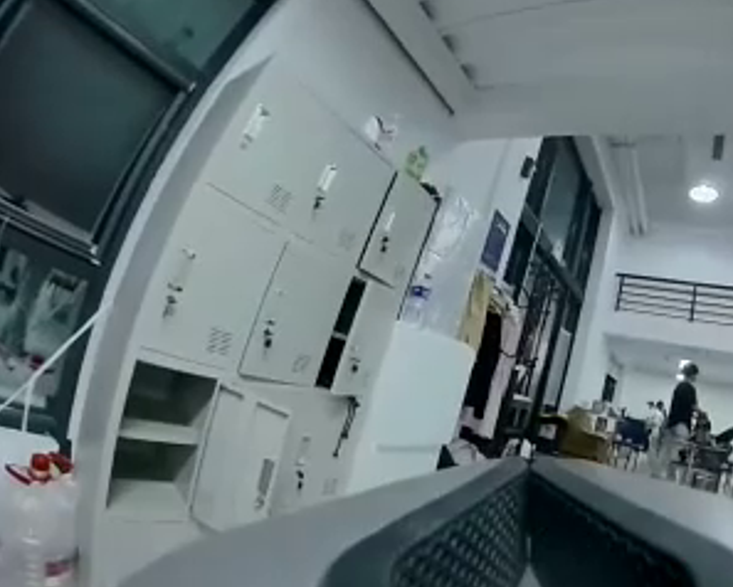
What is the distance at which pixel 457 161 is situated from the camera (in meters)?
2.422

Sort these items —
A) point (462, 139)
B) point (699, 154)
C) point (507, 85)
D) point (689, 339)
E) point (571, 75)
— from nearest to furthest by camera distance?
point (571, 75), point (507, 85), point (462, 139), point (699, 154), point (689, 339)

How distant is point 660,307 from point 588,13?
5.267m

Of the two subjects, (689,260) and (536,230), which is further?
(689,260)

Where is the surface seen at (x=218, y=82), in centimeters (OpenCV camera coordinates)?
(-66.3, -84.5, 149.6)

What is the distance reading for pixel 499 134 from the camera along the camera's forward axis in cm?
217.3

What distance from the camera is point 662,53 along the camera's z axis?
48.51 inches

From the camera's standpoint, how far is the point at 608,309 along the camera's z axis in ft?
16.884

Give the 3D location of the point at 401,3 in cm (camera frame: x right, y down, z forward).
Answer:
(7.1, -154.2, 172.4)

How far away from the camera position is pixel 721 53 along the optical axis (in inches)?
39.77

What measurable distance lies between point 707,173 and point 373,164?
18.516ft

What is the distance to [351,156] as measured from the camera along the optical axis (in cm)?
131.4

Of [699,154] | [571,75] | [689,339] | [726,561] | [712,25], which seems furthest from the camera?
[689,339]

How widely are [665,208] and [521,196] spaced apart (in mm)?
4331

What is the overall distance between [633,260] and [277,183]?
20.606ft

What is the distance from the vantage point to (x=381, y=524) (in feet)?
0.240

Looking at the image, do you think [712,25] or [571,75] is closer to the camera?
[712,25]

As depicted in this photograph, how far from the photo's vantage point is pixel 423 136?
2165mm

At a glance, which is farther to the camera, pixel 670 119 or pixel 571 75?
pixel 571 75

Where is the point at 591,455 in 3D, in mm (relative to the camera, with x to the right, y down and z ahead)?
(2896, 2317, 4225)

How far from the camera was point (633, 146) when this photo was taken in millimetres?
4197

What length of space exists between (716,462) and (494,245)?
3.951 metres

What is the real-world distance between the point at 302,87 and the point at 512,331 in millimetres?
1995
